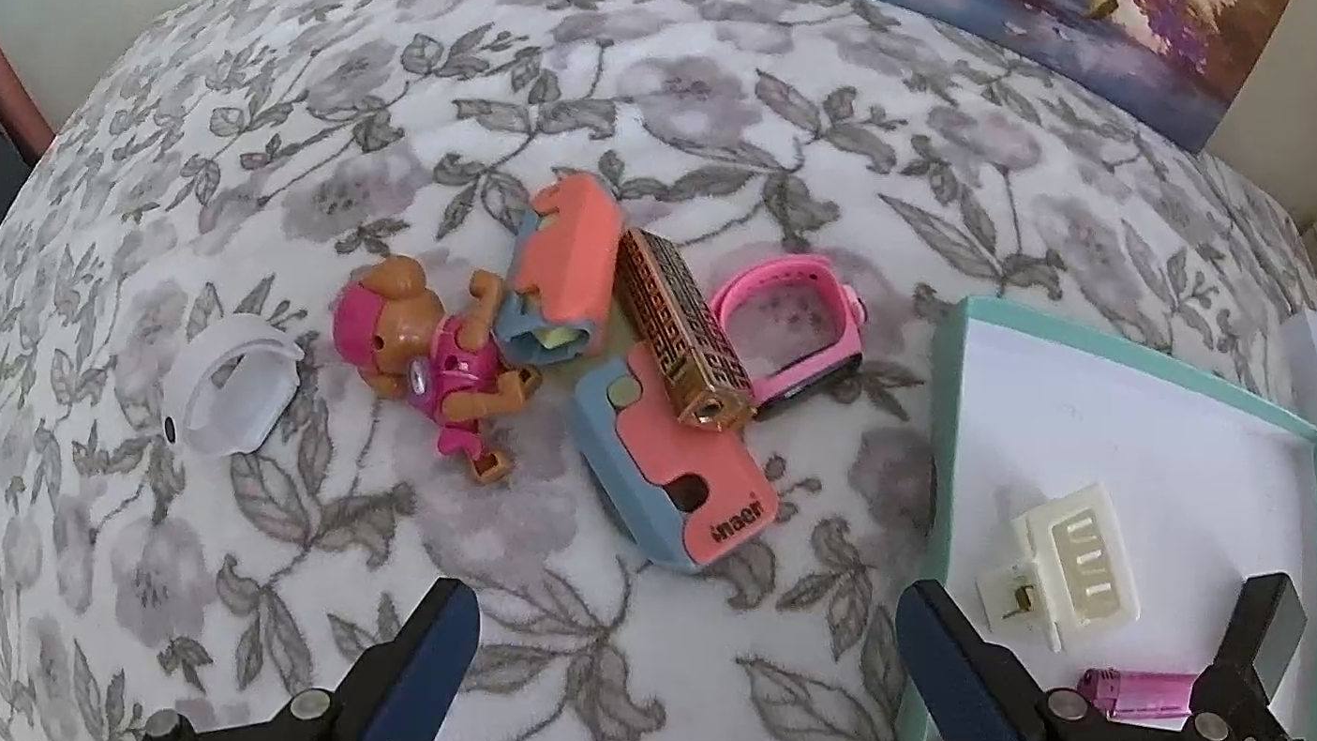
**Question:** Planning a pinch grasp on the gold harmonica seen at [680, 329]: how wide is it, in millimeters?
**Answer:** 22 mm

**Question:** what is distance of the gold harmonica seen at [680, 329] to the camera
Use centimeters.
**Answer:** 16.5 cm

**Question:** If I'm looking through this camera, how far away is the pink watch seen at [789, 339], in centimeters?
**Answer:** 20.5 cm

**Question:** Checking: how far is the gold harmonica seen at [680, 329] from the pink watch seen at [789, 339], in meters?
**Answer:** 0.056 m

